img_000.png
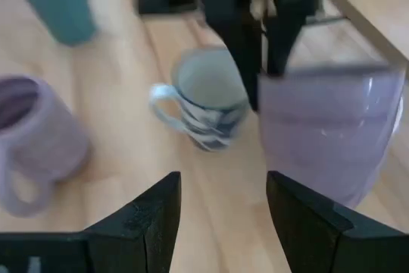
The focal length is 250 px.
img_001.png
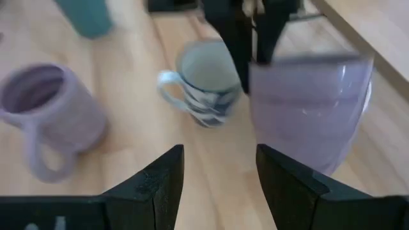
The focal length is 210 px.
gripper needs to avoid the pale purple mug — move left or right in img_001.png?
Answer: right
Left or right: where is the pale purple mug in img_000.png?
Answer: left
